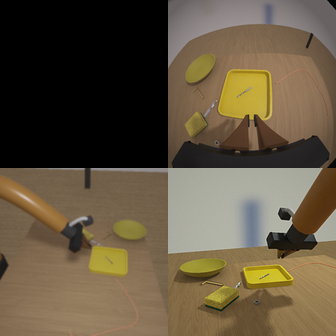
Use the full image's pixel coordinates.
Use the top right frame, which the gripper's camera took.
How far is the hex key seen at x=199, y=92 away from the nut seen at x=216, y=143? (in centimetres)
distance from the hex key seen at x=199, y=92 to the nut seen at x=216, y=143 is roughly 21.5 cm
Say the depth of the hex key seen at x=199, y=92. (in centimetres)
Relative to the camera, the hex key seen at x=199, y=92 sits at a depth of 25.0 cm.
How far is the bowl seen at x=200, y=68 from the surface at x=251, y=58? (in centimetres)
Straight-line distance, the bowl seen at x=200, y=68 to the surface at x=251, y=58: 28.0 cm.
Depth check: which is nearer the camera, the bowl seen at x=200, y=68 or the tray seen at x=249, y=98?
Of the bowl seen at x=200, y=68 and the tray seen at x=249, y=98, the shallower in depth is the tray.
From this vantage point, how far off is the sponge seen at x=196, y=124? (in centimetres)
From the lens, the sponge seen at x=196, y=124 is about 16.8 cm away.
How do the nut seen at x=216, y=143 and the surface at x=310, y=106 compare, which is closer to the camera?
Checking the nut seen at x=216, y=143 against the surface at x=310, y=106, the one with less depth is the nut seen at x=216, y=143.
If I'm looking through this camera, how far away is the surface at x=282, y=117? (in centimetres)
The distance between the lens and the surface at x=282, y=117 is 20.7 cm.
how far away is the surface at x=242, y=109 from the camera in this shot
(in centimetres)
The camera is separated from the surface at x=242, y=109 by 22.2 cm.
